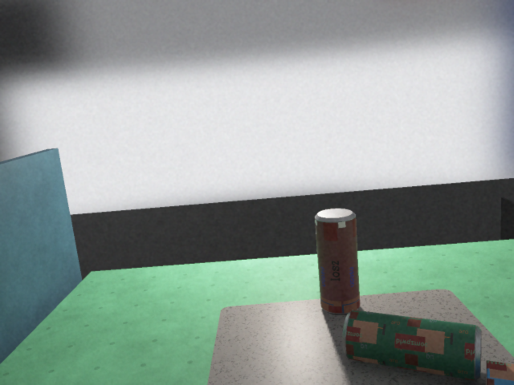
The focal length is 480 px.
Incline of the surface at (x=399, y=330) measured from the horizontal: 35°
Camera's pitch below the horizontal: 12°
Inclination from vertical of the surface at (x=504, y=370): 90°
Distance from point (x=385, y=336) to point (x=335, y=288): 0.135 meters
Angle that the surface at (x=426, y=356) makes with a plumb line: 6°
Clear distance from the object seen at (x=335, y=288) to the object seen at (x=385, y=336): 0.069 meters
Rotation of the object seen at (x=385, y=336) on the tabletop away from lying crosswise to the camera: 26°
